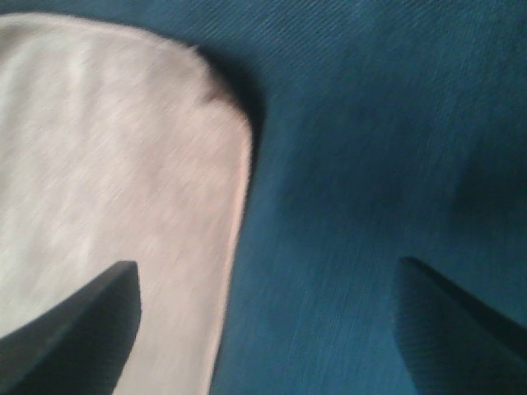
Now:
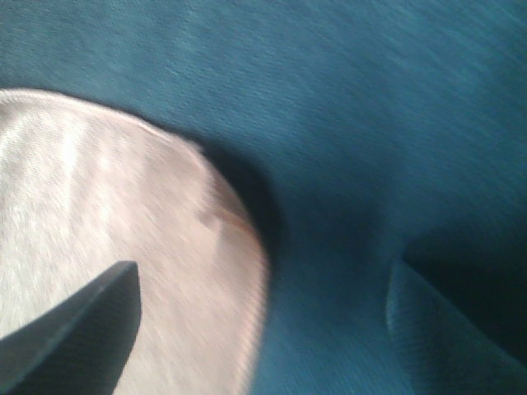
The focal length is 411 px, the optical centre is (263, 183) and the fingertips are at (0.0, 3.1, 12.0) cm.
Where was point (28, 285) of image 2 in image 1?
[39, 194]
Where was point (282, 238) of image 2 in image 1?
[263, 121]
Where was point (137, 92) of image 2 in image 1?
[140, 7]
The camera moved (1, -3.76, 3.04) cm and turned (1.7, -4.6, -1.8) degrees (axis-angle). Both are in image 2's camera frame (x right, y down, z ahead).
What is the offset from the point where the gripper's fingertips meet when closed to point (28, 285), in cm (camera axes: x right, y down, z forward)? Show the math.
Same point in image 1: (39, 194)
Lens distortion: small
Without the rotation = (39, 194) rotated by (-1.7, 4.6, 1.8) degrees = (79, 199)
Disparity in y = 199 − 285 = -86 px
Pixels from centre = 199 − 183 = 16 px
Depth = (focal length × move down − pixels from centre × move ahead) ÷ disparity = (411 × (-3.76) − 16 × 3.04) ÷ (-86) = (-1545.36 − 48.64) ÷ (-86) = -1594 ÷ (-86) = 18.5 cm
Right of the camera = (x − centre x) × depth ÷ focal length = (28 − 263) × 18.5 ÷ 411 = -10.6 cm
Down from the camera = (y − centre y) × depth ÷ focal length = (285 − 183) × 18.5 ÷ 411 = 4.6 cm
Offset = (right, down, depth) − fingertips = (-10.6, 4.6, 18.5) − (0.0, 3.1, 12.0) = (-10.6, 1.5, 6.5) cm
If I closed now, would that point be between the fingertips? no
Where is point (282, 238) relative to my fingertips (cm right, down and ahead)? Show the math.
Same point in image 1: (263, 121)
Lens distortion: small
Without the rotation = (263, 121) rotated by (-1.7, 4.6, 1.8) degrees = (298, 134)
Disparity in y = 134 − 238 = -104 px
Pixels from centre = 134 − 183 = -49 px
Depth = (focal length × move down − pixels from centre × move ahead) ÷ disparity = (411 × (-3.76) − (-49) × 3.04) ÷ (-104) = (-1545.36 − (-148.96)) ÷ (-104) = -1396.4 ÷ (-104) = 13.4 cm
Right of the camera = (x − centre x) × depth ÷ focal length = (282 − 263) × 13.4 ÷ 411 = 0.6 cm
Down from the camera = (y − centre y) × depth ÷ focal length = (238 − 183) × 13.4 ÷ 411 = 1.8 cm
Offset = (right, down, depth) − fingertips = (0.6, 1.8, 13.4) − (0.0, 3.1, 12.0) = (0.6, -1.3, 1.4) cm
If I closed now, would that point be between the fingertips? no
